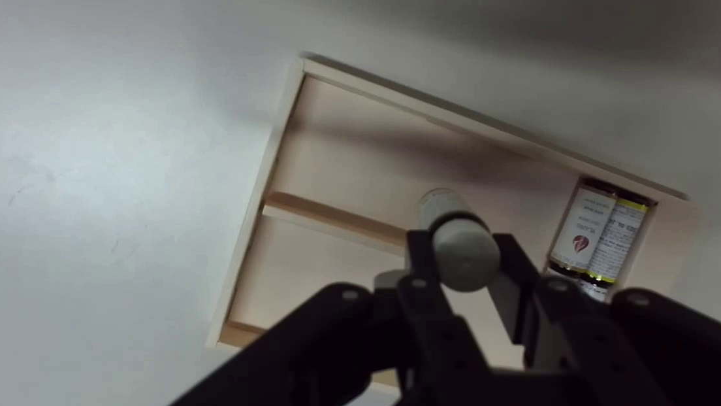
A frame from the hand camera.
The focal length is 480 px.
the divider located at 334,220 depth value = 30.8 cm
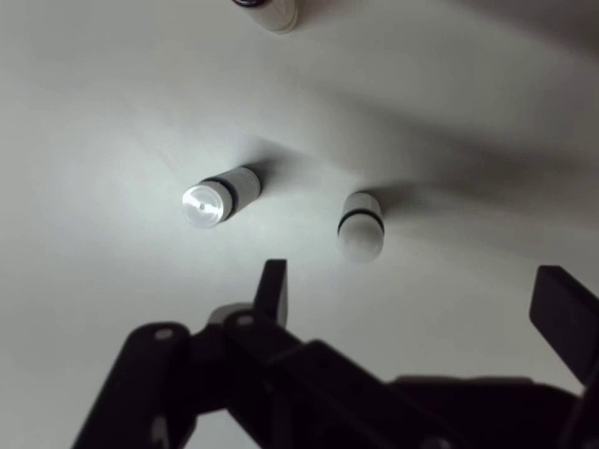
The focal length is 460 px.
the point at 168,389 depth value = 9.4 cm
